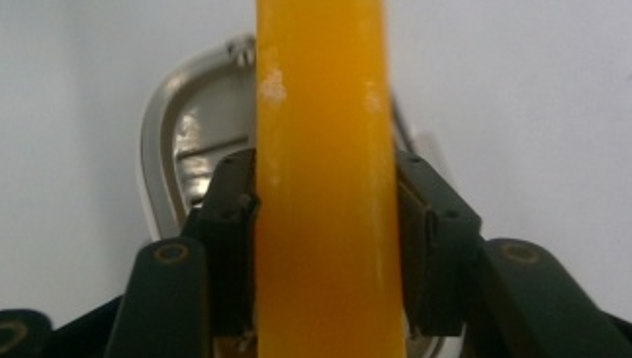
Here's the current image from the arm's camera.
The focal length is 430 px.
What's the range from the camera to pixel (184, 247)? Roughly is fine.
0.07 m
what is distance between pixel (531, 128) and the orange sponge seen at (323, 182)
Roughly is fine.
0.14 m
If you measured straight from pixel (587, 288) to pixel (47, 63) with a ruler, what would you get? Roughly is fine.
0.26 m
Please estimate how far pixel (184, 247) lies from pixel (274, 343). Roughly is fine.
0.03 m
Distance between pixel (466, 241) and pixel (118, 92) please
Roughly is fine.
0.17 m
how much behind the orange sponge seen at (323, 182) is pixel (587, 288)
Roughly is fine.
0.10 m
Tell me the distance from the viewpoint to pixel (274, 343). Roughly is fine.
0.08 m
